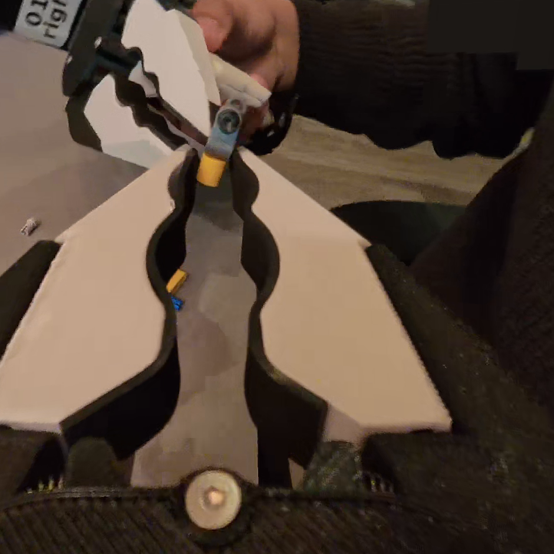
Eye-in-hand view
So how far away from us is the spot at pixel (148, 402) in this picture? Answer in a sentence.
The camera is 7.2 cm from the spot at pixel (148, 402).
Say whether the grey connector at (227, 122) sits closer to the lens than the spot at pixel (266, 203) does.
no
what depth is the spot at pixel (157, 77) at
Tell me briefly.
16.1 cm, roughly.
